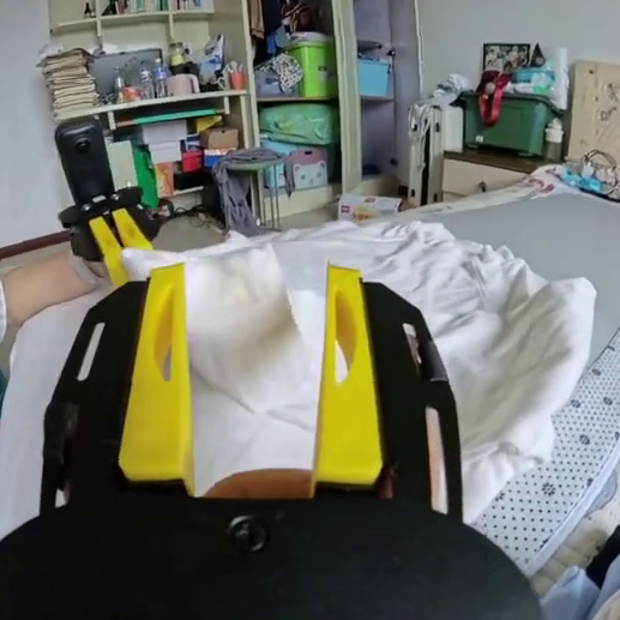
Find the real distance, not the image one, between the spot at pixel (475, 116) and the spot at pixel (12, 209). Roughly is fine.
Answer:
~3.1 meters
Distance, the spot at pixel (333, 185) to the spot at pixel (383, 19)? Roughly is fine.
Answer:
~1.4 meters
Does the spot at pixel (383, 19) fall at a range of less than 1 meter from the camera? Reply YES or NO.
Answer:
NO
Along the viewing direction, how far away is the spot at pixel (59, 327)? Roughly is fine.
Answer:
~0.4 meters
